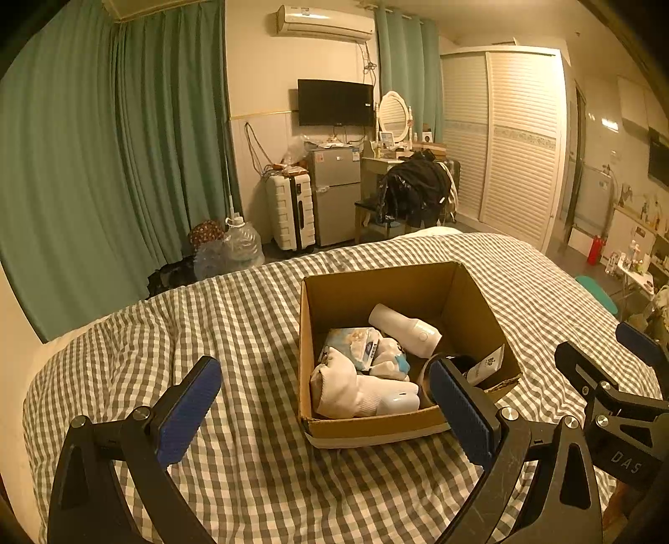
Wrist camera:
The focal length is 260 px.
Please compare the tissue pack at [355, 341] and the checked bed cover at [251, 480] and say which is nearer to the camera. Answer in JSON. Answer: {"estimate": "checked bed cover"}
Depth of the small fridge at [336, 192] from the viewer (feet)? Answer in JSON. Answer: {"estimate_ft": 6.0}
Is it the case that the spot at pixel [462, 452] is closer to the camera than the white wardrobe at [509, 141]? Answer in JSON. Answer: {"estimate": true}
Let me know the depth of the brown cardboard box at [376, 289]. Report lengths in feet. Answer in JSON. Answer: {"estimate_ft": 1.1}
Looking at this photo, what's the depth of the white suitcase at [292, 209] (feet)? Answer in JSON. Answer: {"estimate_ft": 5.7}
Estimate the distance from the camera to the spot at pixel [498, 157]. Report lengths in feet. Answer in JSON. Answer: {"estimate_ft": 5.8}
